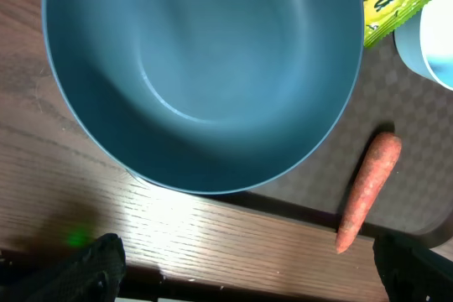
The gripper is lined up with the yellow-green snack packet @ (387, 13) once it moves 4 inches to the right and 3 inches up.
The gap between the jaw tips and the brown serving tray @ (452, 126) is about 12 inches.
Measured at the fingertips, my distance to the carrot @ (383, 151) is 8 inches.
The approach depth from the fingertips to the yellow-green snack packet @ (387, 13) is about 6 inches.
